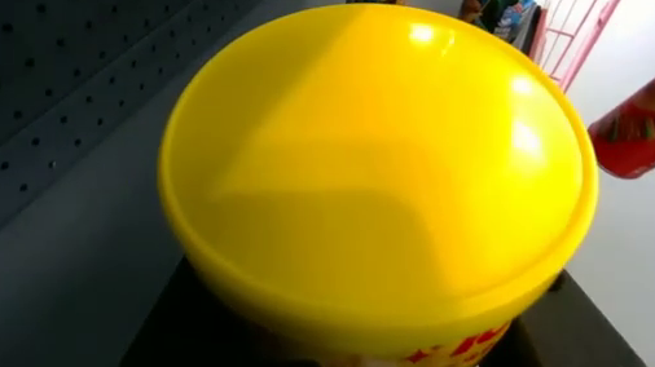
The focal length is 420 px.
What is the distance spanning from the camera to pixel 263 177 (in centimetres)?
6.4

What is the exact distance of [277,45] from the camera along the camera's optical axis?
0.080 m

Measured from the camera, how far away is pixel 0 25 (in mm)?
261

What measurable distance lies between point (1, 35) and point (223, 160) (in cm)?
28.9

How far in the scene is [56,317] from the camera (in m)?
0.260

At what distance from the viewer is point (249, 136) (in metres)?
0.068

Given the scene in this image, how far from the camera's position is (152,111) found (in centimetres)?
38.6

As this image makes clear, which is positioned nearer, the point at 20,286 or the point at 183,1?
the point at 20,286

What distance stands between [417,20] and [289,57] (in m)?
0.028

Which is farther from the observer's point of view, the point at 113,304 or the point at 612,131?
the point at 612,131

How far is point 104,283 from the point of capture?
10.81 inches

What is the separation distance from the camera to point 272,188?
0.207 ft

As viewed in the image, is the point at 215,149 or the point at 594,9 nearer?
the point at 215,149

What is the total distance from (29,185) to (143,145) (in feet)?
0.286

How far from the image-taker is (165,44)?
396 millimetres

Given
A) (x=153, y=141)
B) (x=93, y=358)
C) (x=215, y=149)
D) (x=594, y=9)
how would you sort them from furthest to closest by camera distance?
(x=594, y=9) > (x=153, y=141) > (x=93, y=358) > (x=215, y=149)

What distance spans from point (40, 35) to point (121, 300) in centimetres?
19.0

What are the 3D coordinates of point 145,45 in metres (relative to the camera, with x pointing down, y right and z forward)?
(-0.124, -0.164, 0.375)

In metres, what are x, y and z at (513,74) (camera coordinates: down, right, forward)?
(-0.020, 0.034, 0.078)

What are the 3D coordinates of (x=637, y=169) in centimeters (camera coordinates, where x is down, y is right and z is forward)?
(-1.3, 28.7, 39.0)

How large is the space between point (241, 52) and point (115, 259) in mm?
255

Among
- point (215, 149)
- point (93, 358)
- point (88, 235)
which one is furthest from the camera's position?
point (88, 235)

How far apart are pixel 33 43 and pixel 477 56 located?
1.034ft
